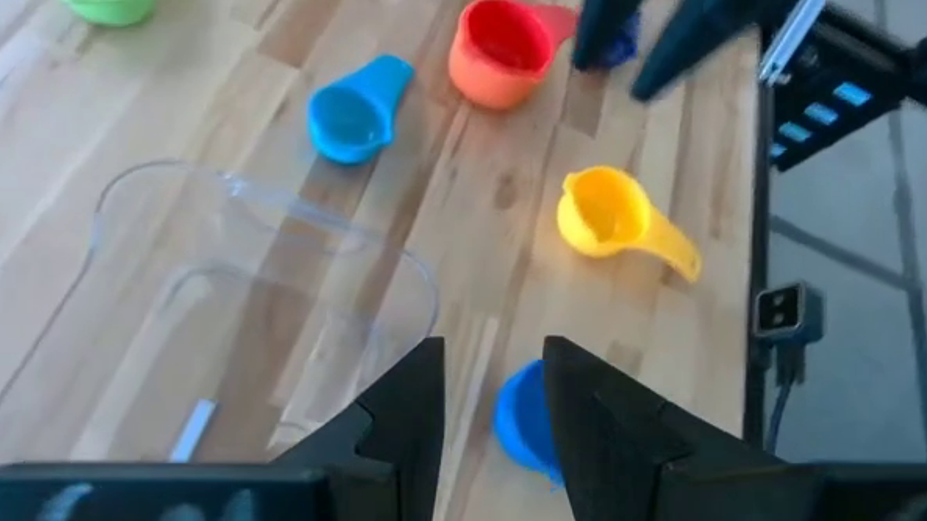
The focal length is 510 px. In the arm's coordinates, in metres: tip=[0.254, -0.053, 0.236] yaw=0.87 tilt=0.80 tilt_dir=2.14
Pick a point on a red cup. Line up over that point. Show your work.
Red cup: at (510, 35)
Where the gripper would land: (358, 448)
Error right in the image: about 0.102 m
Error up in the image: about 0.348 m
Image right, in the arm's axes = (cos(yaw), sin(yaw)) = (cos(0.87), sin(0.87)) = (0.645, 0.764)
Image up, in the arm's axes = (-sin(yaw), cos(yaw)) = (-0.764, 0.645)
Move = error right * image right + error up * image up = 0.102 * (0.645, 0.764) + 0.348 * (-0.764, 0.645) = (-0.200, 0.302) m
Goal = tip + move = (0.254, -0.053) + (-0.200, 0.302) = (0.054, 0.249) m
Distance to move = sqrt((-0.200)^2 + 0.302^2) = 0.362 m
Lined up already (within 0.02 m)? 0.362 >= 0.02, so no
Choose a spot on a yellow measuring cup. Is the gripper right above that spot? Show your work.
Yellow measuring cup: at (612, 221)
Where the gripper would land: (358, 448)
Error right in the image: about 0.201 m
Error up in the image: about 0.189 m
Image right, in the arm's axes = (cos(yaw), sin(yaw)) = (cos(0.87), sin(0.87)) = (0.645, 0.764)
Image up, in the arm's axes = (-sin(yaw), cos(yaw)) = (-0.764, 0.645)
Move = error right * image right + error up * image up = 0.201 * (0.645, 0.764) + 0.189 * (-0.764, 0.645) = (-0.015, 0.275) m
Goal = tip + move = (0.254, -0.053) + (-0.015, 0.275) = (0.239, 0.222) m
Distance to move = sqrt((-0.015)^2 + 0.275^2) = 0.275 m
Lined up (within 0.02 m)? 0.275 >= 0.02, so no
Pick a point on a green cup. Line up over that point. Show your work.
Green cup: at (108, 10)
Where the gripper would land: (358, 448)
Error right in the image: about -0.204 m
Error up in the image: about 0.288 m
Image right, in the arm's axes = (cos(yaw), sin(yaw)) = (cos(0.87), sin(0.87)) = (0.645, 0.764)
Image up, in the arm's axes = (-sin(yaw), cos(yaw)) = (-0.764, 0.645)
Move = error right * image right + error up * image up = -0.204 * (0.645, 0.764) + 0.288 * (-0.764, 0.645) = (-0.352, 0.030) m
Goal = tip + move = (0.254, -0.053) + (-0.352, 0.030) = (-0.098, -0.023) m
Distance to move = sqrt((-0.352)^2 + 0.030^2) = 0.353 m
Lined up already (within 0.02 m)? 0.353 >= 0.02, so no
